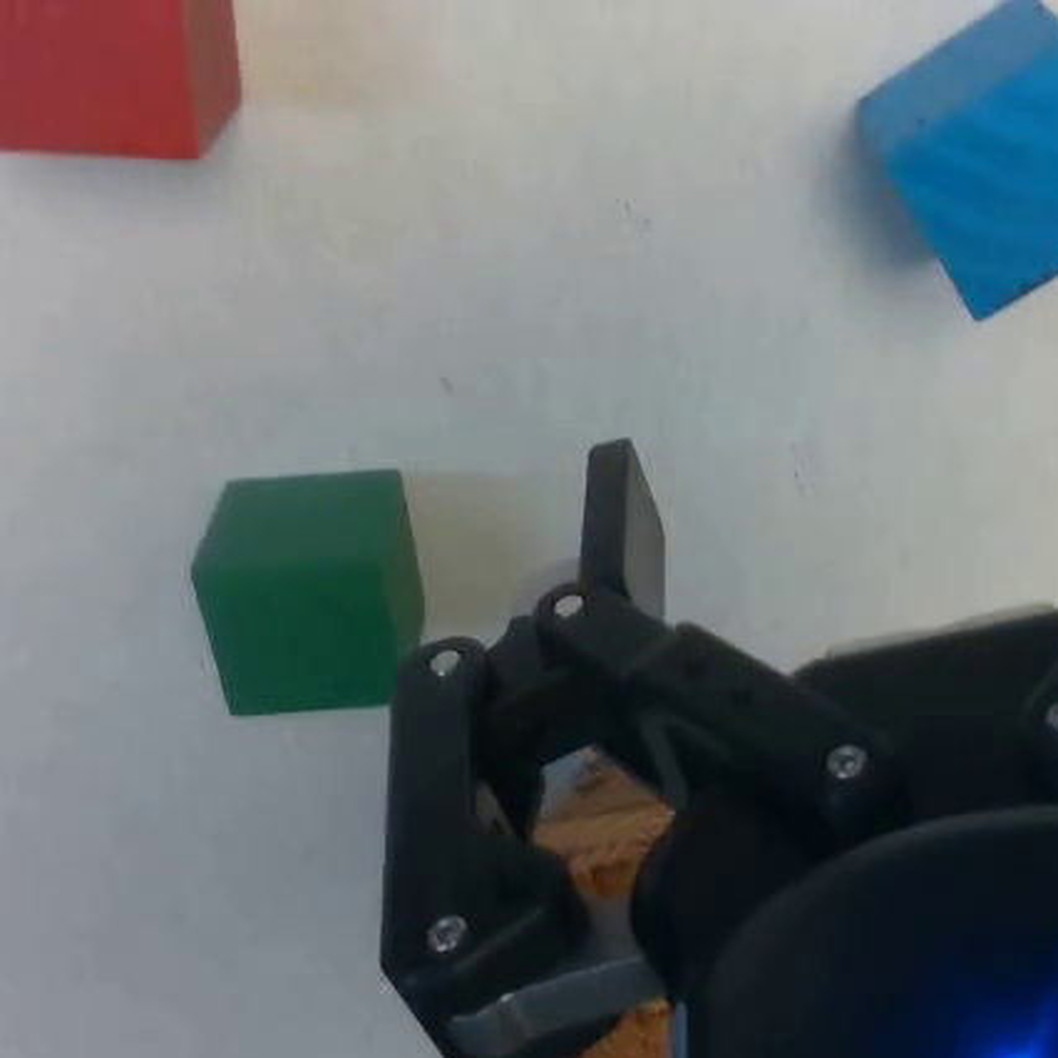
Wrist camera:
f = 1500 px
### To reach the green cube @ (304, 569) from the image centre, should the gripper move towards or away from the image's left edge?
Towards.

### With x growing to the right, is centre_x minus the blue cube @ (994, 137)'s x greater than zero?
No.

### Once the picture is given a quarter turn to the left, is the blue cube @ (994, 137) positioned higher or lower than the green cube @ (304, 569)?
Higher.

